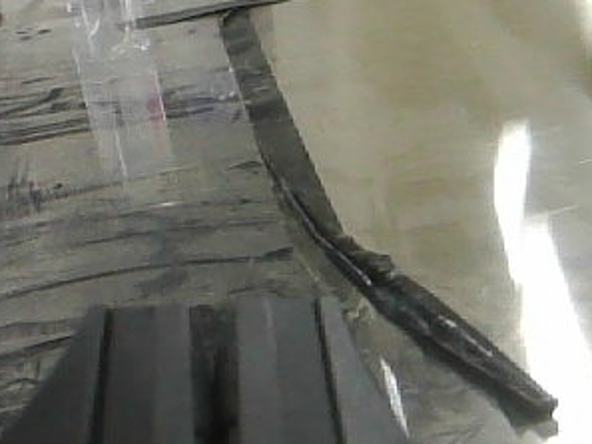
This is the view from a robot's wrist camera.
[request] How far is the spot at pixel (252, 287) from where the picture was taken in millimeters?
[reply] 281mm
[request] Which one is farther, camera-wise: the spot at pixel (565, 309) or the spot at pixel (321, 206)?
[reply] the spot at pixel (321, 206)
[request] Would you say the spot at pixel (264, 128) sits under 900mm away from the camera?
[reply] yes
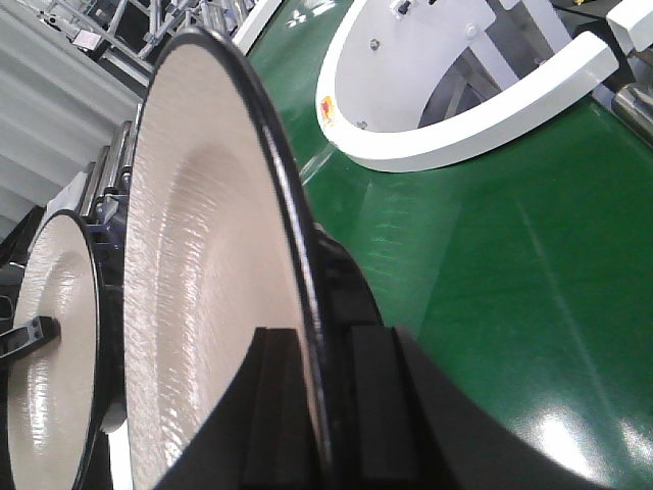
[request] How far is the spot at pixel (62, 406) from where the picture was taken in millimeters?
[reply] 360mm
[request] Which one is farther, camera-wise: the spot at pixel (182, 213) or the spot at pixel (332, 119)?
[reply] the spot at pixel (332, 119)
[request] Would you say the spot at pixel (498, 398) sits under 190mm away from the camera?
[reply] no
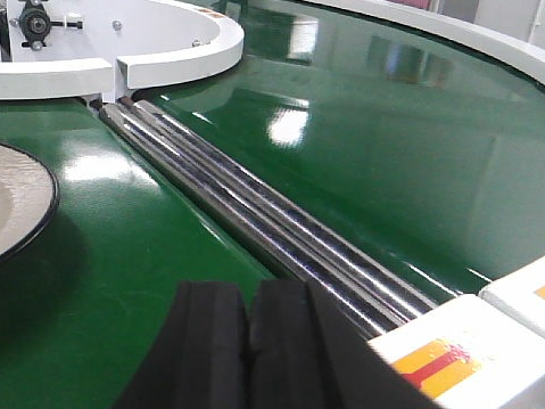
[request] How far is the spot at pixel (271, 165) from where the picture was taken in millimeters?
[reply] 559mm
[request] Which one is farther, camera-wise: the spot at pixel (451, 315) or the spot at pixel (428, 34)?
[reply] the spot at pixel (428, 34)
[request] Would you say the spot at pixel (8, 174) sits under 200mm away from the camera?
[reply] no
